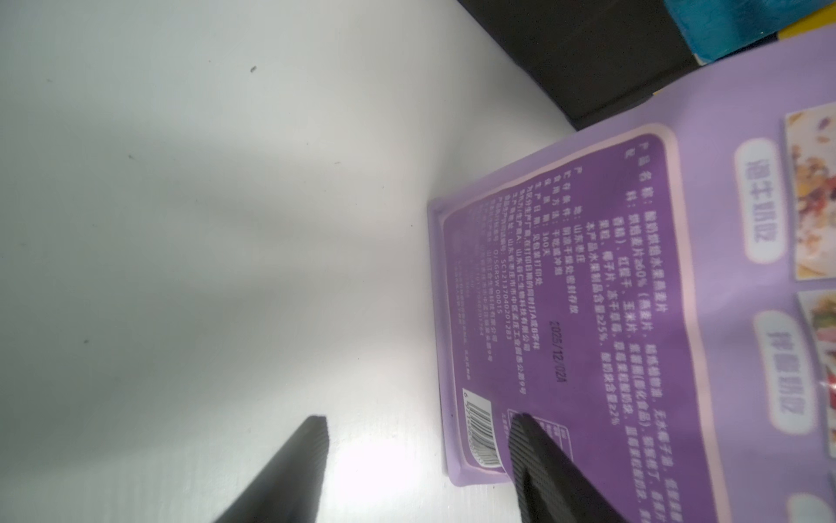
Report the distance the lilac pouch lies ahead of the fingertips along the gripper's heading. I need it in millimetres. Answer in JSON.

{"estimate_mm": 22}

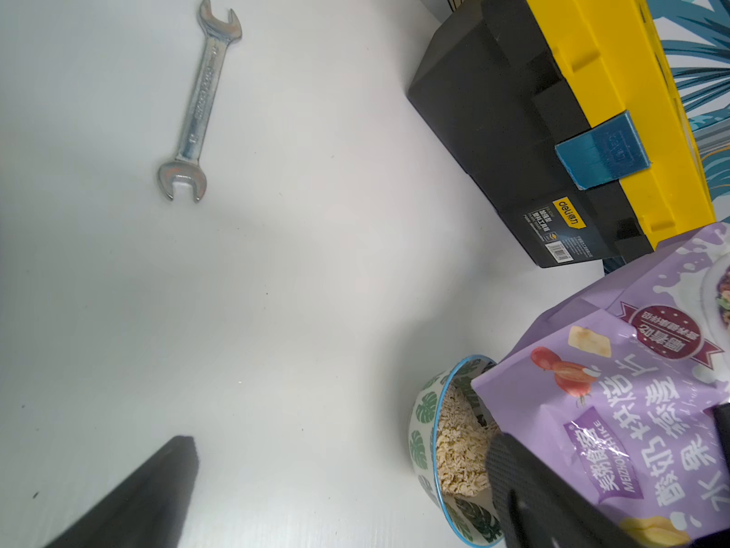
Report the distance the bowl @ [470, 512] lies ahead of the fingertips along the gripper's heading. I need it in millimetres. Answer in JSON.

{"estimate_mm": 67}

